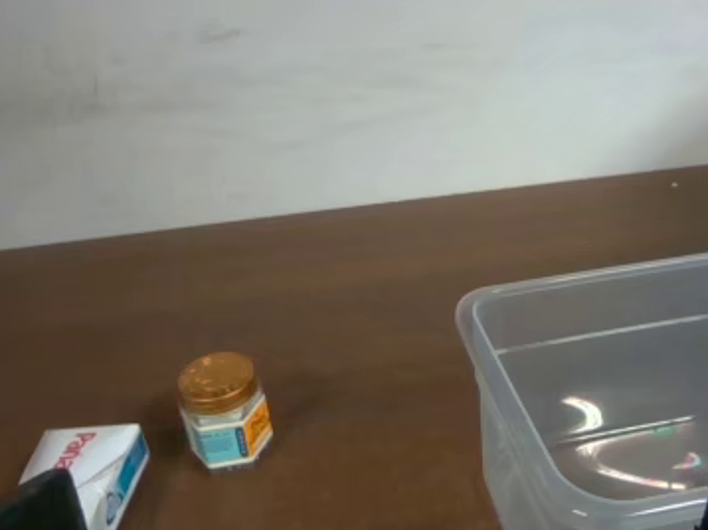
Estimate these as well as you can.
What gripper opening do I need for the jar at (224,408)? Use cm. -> ~4.0 cm
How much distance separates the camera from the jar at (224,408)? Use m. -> ~0.317 m
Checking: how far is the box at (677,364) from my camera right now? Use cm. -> ~32.2 cm
